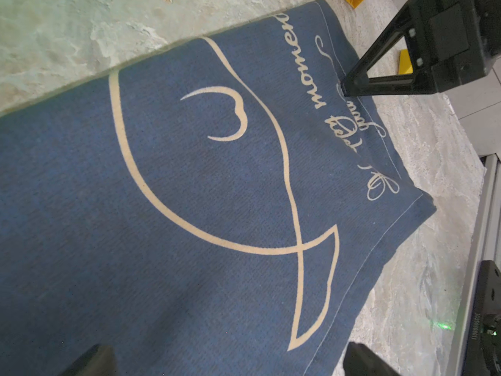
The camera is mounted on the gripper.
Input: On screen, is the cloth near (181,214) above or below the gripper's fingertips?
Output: above
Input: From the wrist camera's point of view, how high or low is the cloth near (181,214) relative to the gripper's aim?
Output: 17 mm up
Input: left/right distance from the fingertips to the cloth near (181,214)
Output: 30 mm to the left
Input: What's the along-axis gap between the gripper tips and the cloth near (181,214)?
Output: ~62 mm
